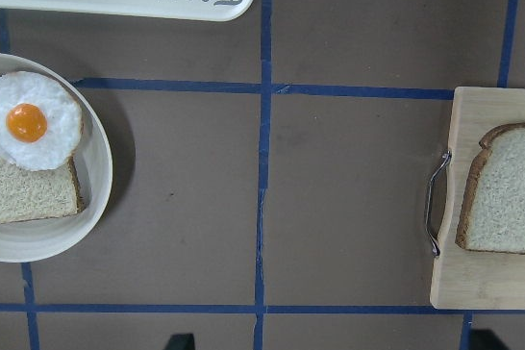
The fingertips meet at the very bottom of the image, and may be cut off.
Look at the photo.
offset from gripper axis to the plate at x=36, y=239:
left 27.1 cm and down 3.3 cm
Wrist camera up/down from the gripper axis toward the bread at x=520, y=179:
up
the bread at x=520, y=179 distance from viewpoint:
44.4 cm
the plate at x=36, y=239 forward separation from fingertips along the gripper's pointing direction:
28.1 cm
